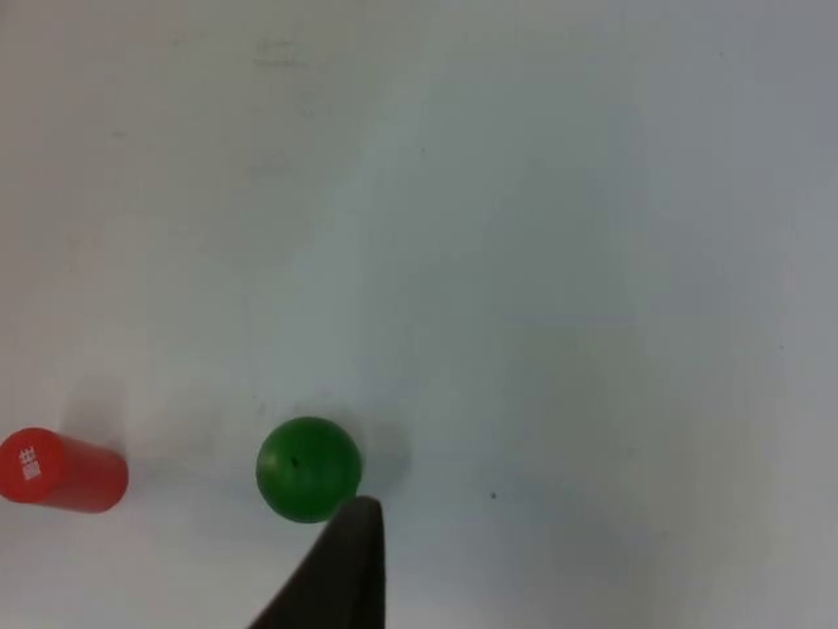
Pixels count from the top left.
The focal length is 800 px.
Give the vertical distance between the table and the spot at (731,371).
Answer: It's 0.0 centimeters up.
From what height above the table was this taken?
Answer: It's 35.5 centimeters up.
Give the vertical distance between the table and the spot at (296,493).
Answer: Its height is 3.7 centimeters.
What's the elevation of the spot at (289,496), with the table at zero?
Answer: Its height is 3.6 centimeters.
